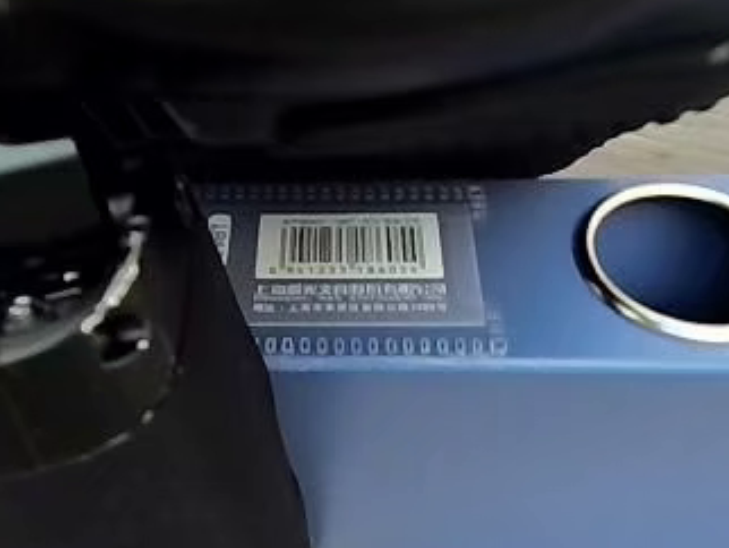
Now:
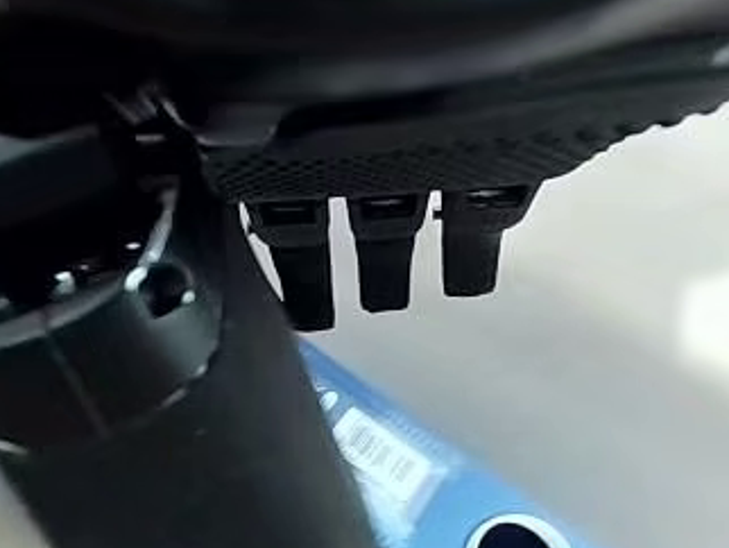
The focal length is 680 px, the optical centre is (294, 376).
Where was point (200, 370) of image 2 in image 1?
moved
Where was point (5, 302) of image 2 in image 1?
on the gripper
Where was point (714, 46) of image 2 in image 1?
on the gripper
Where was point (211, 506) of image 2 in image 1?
on the gripper
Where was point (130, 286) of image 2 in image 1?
moved
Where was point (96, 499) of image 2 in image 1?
on the gripper
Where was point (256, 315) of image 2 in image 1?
on the gripper
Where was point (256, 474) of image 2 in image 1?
on the gripper
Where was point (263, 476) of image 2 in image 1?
on the gripper
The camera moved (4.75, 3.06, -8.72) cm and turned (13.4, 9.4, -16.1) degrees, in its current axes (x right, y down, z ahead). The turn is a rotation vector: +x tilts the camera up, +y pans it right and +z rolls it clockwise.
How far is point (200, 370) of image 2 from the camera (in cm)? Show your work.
In image 1: it moved, so can't triangulate
Estimated depth ≈ 5.9 cm
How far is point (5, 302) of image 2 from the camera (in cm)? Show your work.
In image 1: it moves with the camera, so can't triangulate
Estimated depth ≈ 6.1 cm
